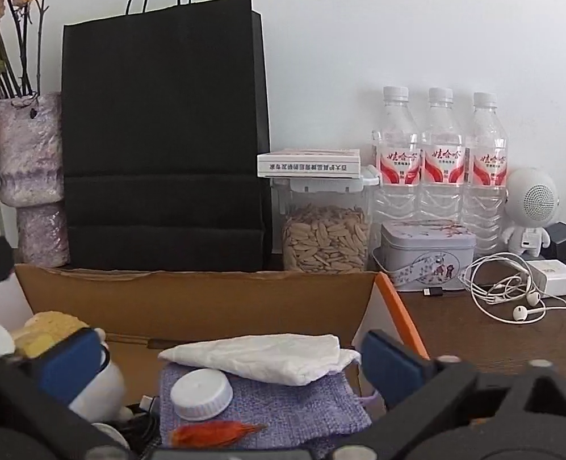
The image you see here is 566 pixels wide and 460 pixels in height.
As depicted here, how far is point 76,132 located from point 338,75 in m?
0.345

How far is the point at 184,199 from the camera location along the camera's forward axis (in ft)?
1.557

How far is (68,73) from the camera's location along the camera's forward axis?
0.448 meters

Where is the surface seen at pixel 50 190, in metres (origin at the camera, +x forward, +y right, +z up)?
(0.487, -0.299, 0.052)

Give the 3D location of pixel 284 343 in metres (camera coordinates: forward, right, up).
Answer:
(0.217, 0.001, -0.059)

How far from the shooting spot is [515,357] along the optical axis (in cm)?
31.5

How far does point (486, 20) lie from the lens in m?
0.493

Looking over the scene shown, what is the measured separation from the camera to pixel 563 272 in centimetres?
42.1

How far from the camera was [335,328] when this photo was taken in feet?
1.094

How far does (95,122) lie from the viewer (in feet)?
1.518

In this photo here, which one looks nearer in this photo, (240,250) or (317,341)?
(317,341)

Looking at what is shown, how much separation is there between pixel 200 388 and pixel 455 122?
1.533 feet

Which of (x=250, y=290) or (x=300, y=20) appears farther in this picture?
(x=300, y=20)

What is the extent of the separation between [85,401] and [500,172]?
1.713 ft

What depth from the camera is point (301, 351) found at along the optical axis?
198 mm

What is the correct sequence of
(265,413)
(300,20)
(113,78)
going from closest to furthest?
1. (265,413)
2. (113,78)
3. (300,20)

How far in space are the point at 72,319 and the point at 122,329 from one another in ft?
0.228

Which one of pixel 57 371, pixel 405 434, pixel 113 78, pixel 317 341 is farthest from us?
pixel 113 78

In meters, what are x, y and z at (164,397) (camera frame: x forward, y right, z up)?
(0.200, -0.059, -0.087)

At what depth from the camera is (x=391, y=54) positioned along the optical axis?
51.8 centimetres

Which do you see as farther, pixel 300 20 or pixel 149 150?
pixel 300 20

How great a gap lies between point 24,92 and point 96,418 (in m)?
0.443

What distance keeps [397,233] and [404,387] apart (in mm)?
375
